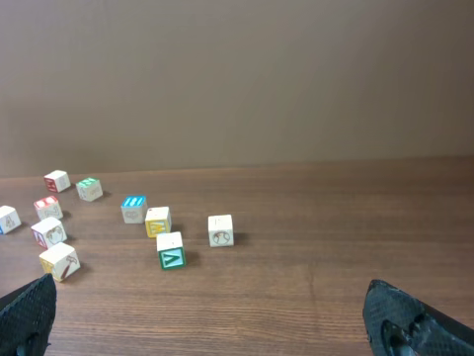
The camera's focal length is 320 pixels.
[request] Would you say the small wooden cube located at (58, 258) sits to the left of the claw?
1) Yes 2) No
[reply] 1
[request] To place the small wooden cube located at (58, 258) at the green-faced cube located at (170, 250), which direction across the image would it travel, left or right?
1) left 2) right
[reply] 2
